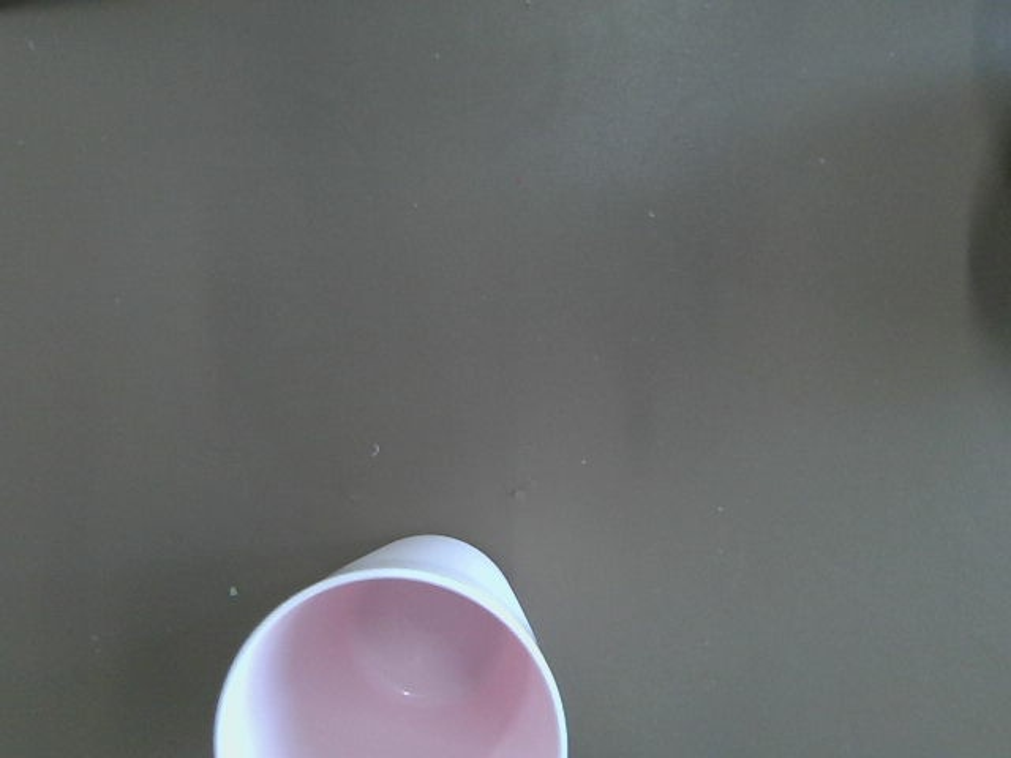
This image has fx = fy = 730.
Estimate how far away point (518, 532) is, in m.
0.24
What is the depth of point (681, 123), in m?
0.24
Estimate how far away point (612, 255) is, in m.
0.24
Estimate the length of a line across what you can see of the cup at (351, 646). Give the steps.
Real size ~ 6.3 cm
Endpoints: (242, 646), (537, 646)
Size in pixels = 537 - 242 = 295 px
